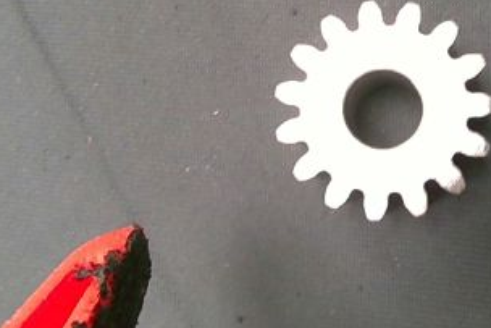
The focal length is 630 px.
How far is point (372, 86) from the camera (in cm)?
13.4
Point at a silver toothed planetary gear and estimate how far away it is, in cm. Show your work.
Location: (396, 49)
Opposite edges: (381, 13), (389, 197)
Apparent size = √((389 - 381)² + (197 - 13)²) = 184 px
Physical size ≈ 3.5 cm
Depth = focal length · physical size / apparent size = 630 · 3.5 / 184 = 12.0 cm
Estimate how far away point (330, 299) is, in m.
0.141
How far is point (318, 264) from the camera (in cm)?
14.2
